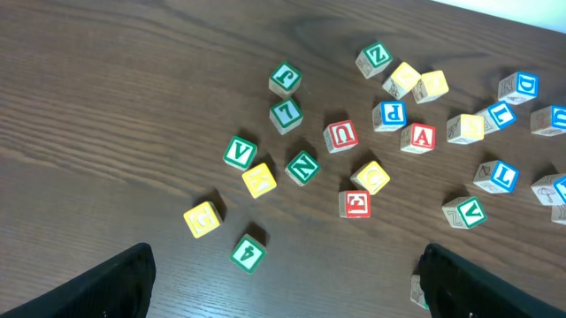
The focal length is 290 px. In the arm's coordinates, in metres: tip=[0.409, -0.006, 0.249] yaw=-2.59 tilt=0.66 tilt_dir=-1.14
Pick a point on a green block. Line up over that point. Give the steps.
Green block: pixel (249, 253)
Going straight down, the gripper lands at: (263, 229)
Gap right in the image ~ -0.015 m
Gap up in the image ~ -0.024 m
Image right, in the arm's axes = (cos(yaw), sin(yaw)) = (cos(-2.59), sin(-2.59)) = (-0.852, -0.524)
Image up, in the arm's axes = (-sin(yaw), cos(yaw)) = (0.524, -0.852)
Move = gap right * image right + gap up * image up = -0.015 * (-0.852, -0.524) + (-0.024) * (0.524, -0.852) = (0.000, 0.028) m
Target = tip + move = (0.409, -0.006) + (0.000, 0.028) = (0.409, 0.022) m
Length of the move = sqrt(0.000**2 + 0.028**2) = 0.028 m
Already lined up (within 0.02 m)? 0.028 >= 0.02, so no
